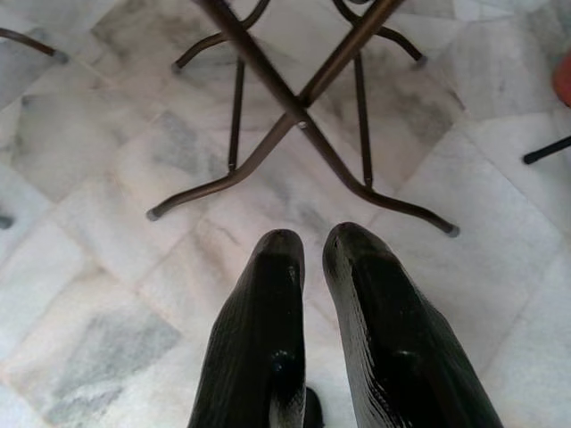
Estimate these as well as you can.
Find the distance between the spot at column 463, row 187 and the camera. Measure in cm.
80.0 centimetres
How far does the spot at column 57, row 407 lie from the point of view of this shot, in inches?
25.4 inches
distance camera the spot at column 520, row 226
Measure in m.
0.756 metres
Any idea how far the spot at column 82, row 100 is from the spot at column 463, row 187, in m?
0.931 metres
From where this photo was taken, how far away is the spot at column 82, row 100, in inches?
35.3 inches
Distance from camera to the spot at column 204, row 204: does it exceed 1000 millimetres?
no
